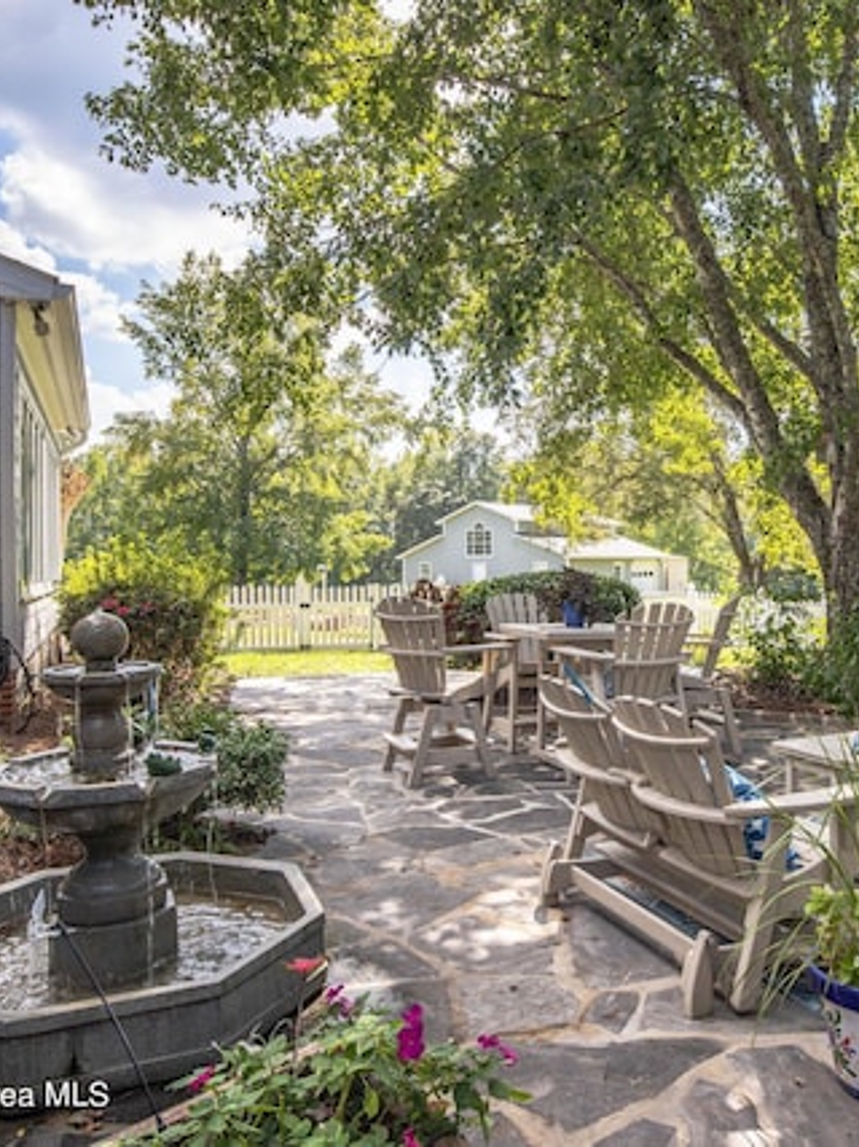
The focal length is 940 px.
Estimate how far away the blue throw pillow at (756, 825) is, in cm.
311.9
